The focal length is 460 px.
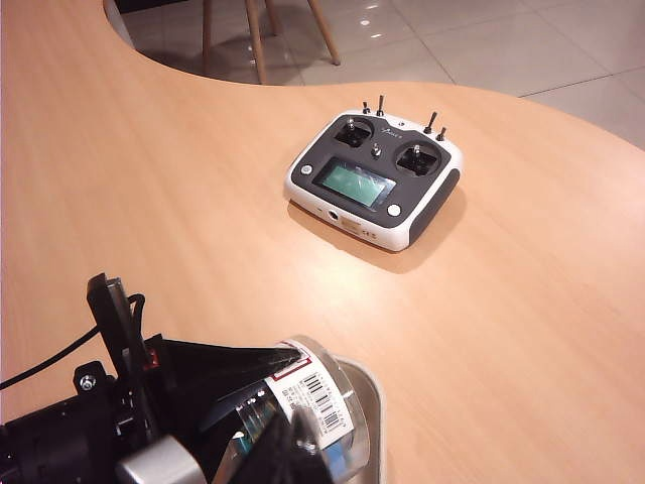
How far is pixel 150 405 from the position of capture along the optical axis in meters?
0.234

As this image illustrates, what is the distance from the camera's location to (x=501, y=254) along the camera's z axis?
18.97 inches

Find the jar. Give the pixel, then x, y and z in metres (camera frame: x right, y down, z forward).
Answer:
(319,401), at (-0.005, 0.096, 0.273)

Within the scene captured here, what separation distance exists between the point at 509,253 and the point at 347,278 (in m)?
0.172

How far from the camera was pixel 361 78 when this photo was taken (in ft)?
6.731

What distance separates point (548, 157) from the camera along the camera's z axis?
0.564 meters

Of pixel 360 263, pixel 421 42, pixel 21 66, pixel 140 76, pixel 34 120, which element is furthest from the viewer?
pixel 421 42

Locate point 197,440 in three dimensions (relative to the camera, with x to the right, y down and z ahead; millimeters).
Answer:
(-71, 108, 250)

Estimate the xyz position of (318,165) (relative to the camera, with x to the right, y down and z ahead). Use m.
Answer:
(-0.011, -0.086, 0.527)

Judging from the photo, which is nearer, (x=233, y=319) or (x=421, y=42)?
(x=233, y=319)

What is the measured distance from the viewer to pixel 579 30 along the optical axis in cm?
211.2

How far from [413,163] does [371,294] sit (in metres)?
0.154

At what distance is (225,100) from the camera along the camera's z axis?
2.314 ft

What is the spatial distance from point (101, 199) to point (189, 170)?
4.59 inches

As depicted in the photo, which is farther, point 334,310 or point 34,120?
point 34,120

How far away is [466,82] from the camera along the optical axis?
1955mm

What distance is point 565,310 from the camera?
436 mm

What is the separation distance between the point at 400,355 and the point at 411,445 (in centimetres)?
7.8
